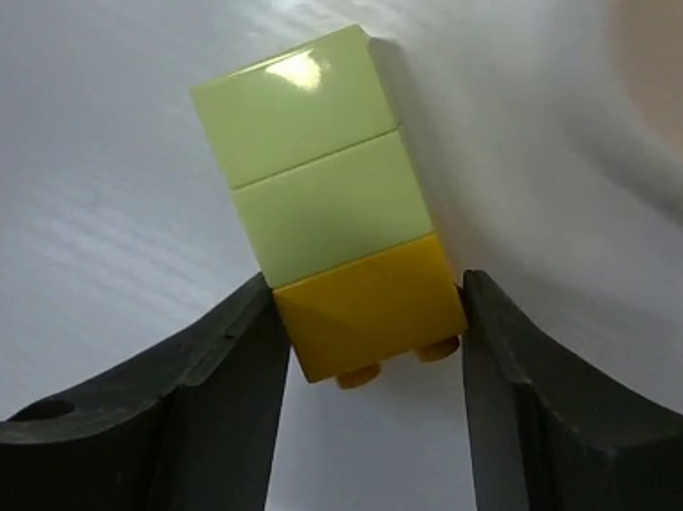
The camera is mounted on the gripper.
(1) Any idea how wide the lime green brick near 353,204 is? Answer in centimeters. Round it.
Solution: 2cm.
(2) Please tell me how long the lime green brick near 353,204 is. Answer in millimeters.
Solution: 32mm.
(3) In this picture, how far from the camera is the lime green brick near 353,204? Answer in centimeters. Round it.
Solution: 12cm.
